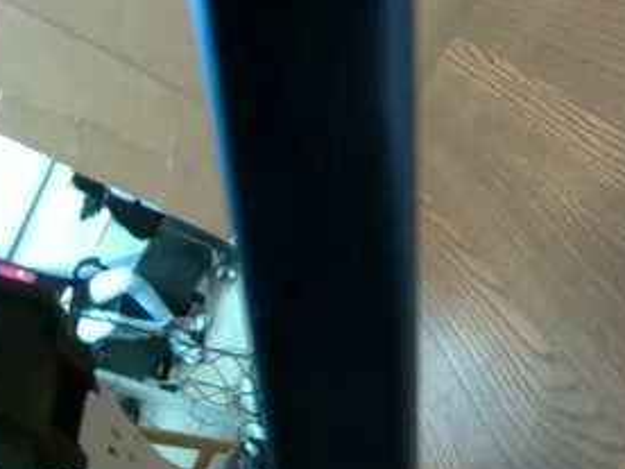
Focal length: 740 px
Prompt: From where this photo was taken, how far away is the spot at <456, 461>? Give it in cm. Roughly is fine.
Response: 60

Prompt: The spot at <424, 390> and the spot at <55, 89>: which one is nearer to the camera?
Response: spot at <424, 390>

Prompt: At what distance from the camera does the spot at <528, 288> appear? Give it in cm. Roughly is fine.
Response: 61

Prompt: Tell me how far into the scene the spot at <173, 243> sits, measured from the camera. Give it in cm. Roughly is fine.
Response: 370

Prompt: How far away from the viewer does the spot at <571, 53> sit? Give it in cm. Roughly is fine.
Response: 68

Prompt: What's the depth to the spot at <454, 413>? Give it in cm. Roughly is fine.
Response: 63

